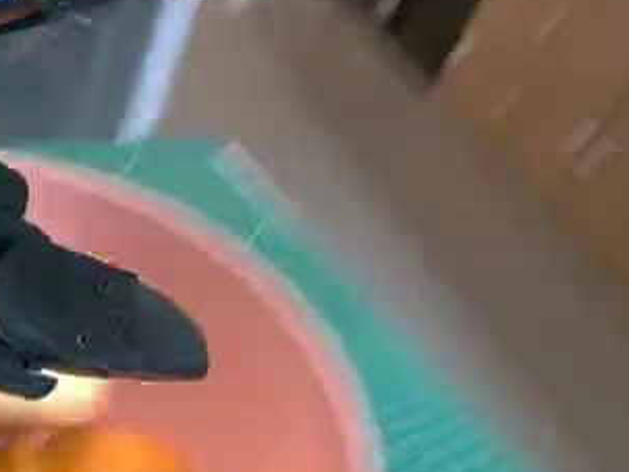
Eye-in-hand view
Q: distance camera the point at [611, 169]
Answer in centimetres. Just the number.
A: 212.2
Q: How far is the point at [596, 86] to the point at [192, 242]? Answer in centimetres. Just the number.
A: 207.2
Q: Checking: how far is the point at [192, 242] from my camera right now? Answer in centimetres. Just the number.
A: 27.4
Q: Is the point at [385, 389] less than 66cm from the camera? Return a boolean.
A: true
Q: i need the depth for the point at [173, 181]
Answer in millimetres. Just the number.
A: 479
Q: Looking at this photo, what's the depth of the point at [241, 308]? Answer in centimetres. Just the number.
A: 26.8
